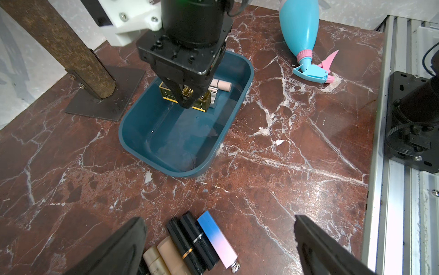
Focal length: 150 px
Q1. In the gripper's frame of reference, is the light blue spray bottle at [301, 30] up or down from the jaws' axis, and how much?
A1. 13.0 cm up

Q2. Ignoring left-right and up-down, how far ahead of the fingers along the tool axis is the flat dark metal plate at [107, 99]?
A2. approx. 29.2 cm

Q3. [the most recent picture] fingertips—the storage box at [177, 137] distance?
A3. approx. 22.9 cm

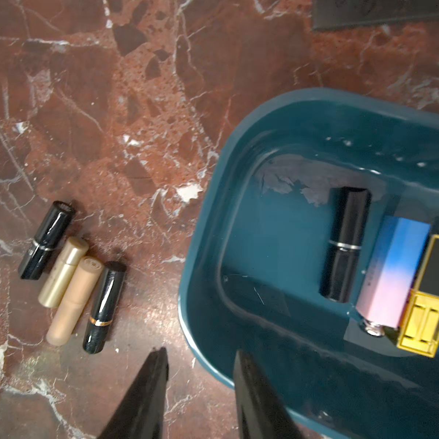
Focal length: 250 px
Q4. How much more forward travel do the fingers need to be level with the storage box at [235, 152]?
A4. approx. 7.9 cm

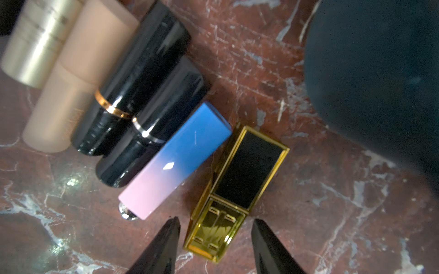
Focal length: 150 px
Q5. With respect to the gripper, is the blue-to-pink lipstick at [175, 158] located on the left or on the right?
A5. left

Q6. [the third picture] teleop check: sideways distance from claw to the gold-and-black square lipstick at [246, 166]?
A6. 1.5 cm to the right

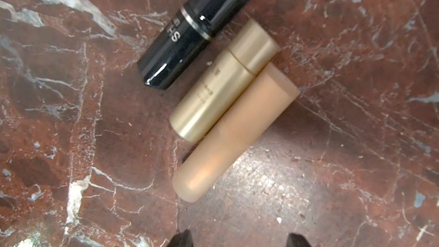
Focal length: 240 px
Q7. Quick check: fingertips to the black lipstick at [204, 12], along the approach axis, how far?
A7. approx. 5.0 cm

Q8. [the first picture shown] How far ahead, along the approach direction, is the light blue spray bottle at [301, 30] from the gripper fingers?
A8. approx. 34.2 cm

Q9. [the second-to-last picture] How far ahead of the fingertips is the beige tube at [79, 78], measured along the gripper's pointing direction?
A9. approx. 1.3 cm

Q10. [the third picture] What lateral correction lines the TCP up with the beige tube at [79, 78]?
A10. 6.4 cm to the left

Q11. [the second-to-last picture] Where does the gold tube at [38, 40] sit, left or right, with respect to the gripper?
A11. left

